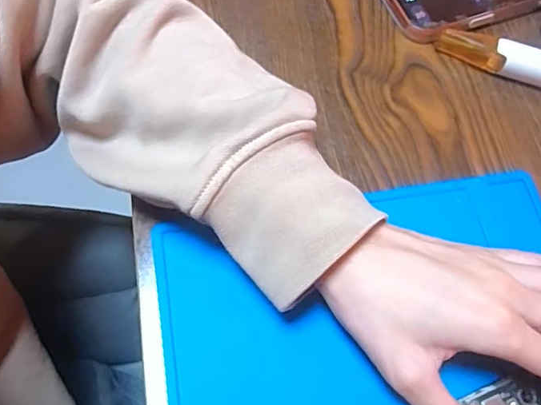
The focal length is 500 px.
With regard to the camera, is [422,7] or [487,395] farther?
[422,7]

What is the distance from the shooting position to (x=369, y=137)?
31.8 cm

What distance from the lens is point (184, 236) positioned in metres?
0.281

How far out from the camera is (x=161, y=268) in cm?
27.5

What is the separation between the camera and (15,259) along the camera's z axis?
0.433 m

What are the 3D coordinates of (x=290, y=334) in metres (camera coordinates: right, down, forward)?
(0.010, 0.070, 0.263)

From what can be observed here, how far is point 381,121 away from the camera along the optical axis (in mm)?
324

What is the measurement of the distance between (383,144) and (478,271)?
0.113m

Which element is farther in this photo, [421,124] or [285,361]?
[421,124]

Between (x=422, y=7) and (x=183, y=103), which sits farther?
(x=422, y=7)

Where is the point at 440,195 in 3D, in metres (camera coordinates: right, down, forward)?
(0.101, -0.004, 0.300)

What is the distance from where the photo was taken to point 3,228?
0.433 m

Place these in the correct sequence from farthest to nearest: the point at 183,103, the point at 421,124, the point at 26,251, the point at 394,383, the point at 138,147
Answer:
1. the point at 26,251
2. the point at 421,124
3. the point at 138,147
4. the point at 183,103
5. the point at 394,383

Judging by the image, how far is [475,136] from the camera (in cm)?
32.4

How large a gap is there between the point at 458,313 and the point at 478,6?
23.6 cm

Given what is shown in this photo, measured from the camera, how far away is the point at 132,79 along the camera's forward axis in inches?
10.35

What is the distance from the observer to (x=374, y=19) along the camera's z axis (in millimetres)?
360

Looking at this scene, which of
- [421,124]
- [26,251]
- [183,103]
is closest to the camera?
[183,103]

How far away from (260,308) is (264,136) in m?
0.093

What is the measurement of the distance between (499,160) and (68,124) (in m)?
0.268

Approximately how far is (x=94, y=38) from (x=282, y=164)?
4.99 inches

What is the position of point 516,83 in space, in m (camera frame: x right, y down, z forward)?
(0.166, -0.080, 0.341)

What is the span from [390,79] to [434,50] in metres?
0.043
